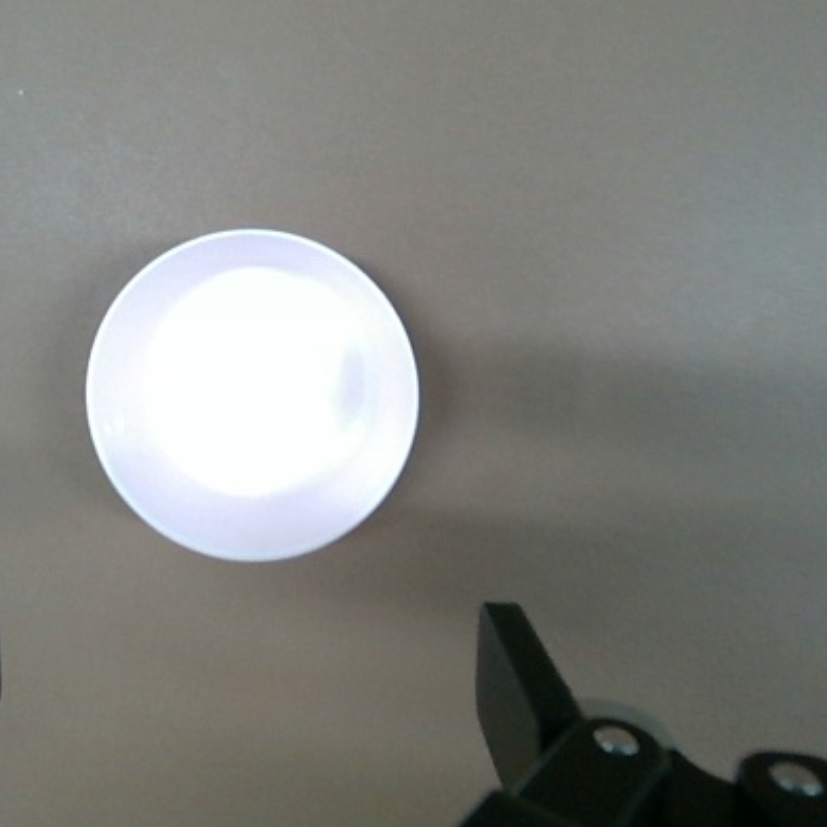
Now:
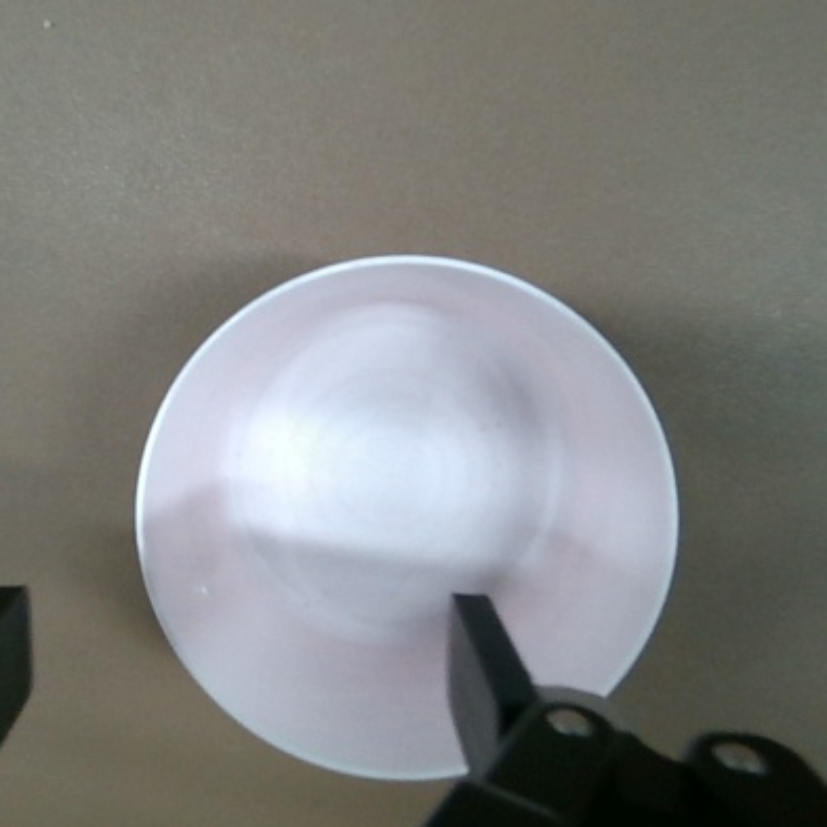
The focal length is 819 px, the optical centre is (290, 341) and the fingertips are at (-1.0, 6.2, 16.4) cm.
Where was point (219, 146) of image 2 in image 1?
[139, 167]
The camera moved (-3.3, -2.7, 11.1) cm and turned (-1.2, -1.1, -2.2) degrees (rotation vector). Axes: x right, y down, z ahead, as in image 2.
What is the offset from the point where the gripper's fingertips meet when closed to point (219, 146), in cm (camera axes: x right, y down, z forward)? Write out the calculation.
In image 1: (139, 167)
Lens distortion: small
With the camera's turn undone = (139, 167) rotated by (1.2, 1.1, 2.2) degrees = (162, 144)
Shift in x = 162 - 219 = -57 px
Pixels from centre = 162 - 290 = -128 px
Depth = (focal length * move right - pixels from centre * move ahead) / shift = (819 * (-3.3) - (-128) * 11.1) / (-57) = (-2702.7 - (-1420.8)) / (-57) = -1281.9 / (-57) = 22.5 cm
Right of the camera = (x - centre x) * depth / focal length = (219 - 290) * 22.5 / 819 = -2.0 cm
Down from the camera = (y - centre y) * depth / focal length = (146 - 341) * 22.5 / 819 = -5.4 cm
Offset = (right, down, depth) - fingertips = (-2.0, -5.4, 22.5) - (-1.0, 6.2, 16.4) = (-1.0, -11.6, 6.1) cm
Between the fingers? no
